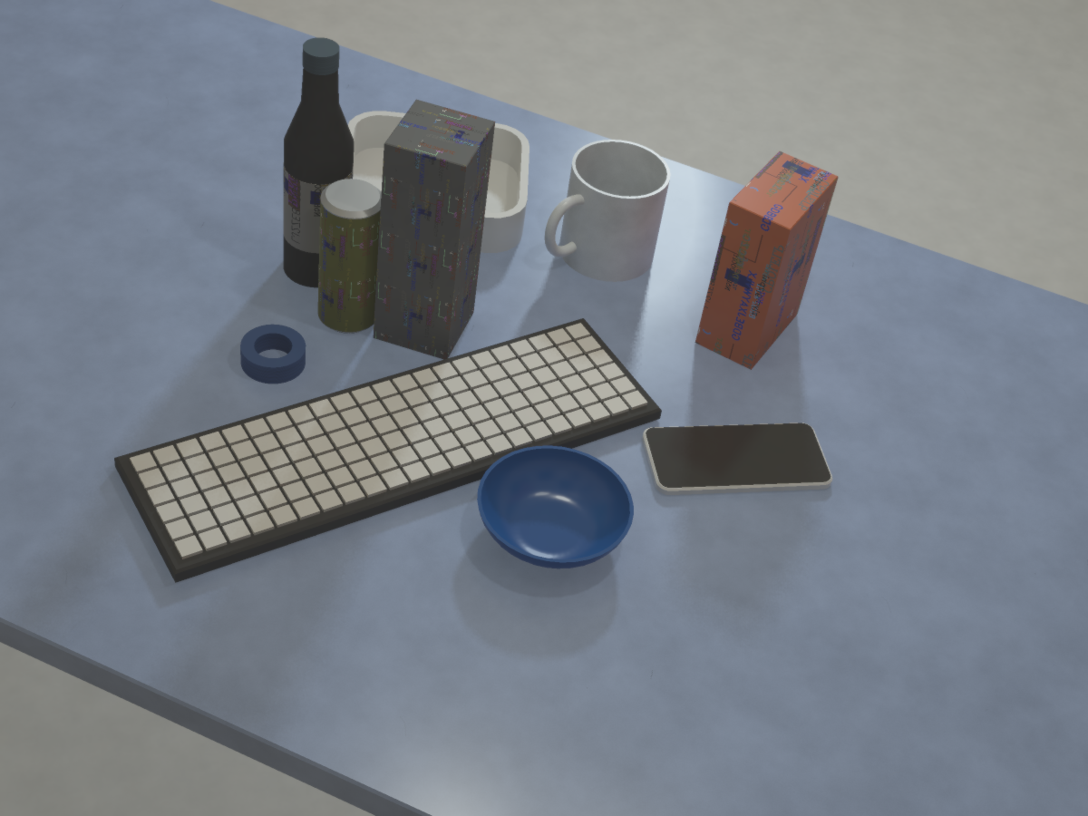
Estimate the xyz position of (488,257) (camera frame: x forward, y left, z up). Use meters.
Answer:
(1.500, 0.053, 0.142)

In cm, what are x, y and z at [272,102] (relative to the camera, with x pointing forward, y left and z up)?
(164.1, 28.0, 31.5)

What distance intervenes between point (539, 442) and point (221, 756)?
0.887 metres

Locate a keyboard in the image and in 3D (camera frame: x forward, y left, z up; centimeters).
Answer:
(376, 446), at (128.1, 13.5, -3.1)

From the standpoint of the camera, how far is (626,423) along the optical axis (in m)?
1.343

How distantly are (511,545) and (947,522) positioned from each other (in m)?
0.378

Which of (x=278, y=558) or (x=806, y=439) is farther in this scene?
(x=806, y=439)

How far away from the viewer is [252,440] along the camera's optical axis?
127.4 centimetres

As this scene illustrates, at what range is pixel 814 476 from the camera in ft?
4.354

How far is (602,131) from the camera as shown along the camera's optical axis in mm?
3087

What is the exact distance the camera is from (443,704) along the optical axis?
1130 mm

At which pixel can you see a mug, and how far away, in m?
(607, 220), 1.446 m

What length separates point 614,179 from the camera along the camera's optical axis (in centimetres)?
152.1

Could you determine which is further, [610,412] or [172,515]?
[610,412]

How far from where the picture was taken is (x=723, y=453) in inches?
52.52

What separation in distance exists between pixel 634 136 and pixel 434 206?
186.3 cm

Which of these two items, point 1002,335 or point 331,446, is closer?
point 331,446

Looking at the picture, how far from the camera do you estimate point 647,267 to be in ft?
4.955

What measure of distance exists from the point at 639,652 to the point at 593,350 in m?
0.317
